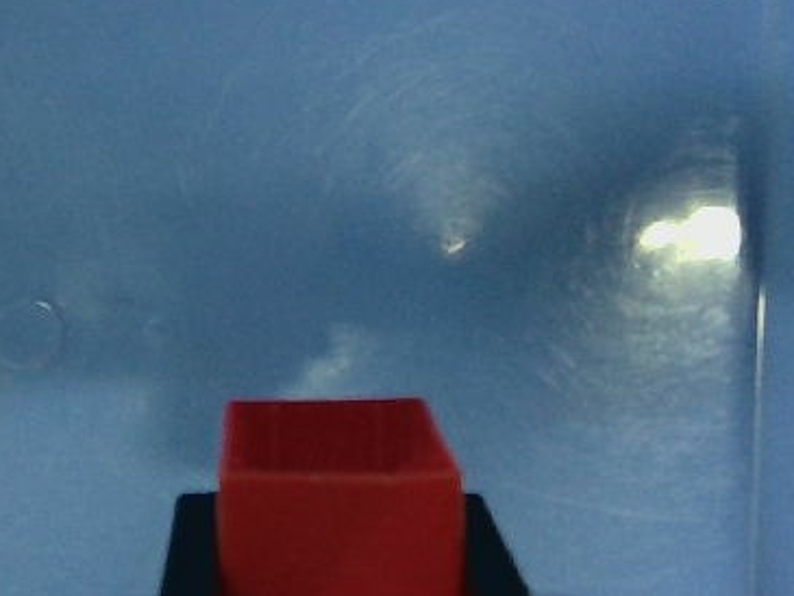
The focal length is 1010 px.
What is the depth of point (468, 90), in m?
0.230
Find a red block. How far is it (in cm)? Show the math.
Location: (340, 494)
Endpoints: (220, 551), (462, 551)
Size in pixels = 462 - 220 = 242 px
Actual size ≈ 3.2 cm
Distance = focal length * actual size / size in pixels = 1010 * 3.2 / 242 = 13.4 cm
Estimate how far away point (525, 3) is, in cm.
22.8
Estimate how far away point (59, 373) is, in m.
0.231
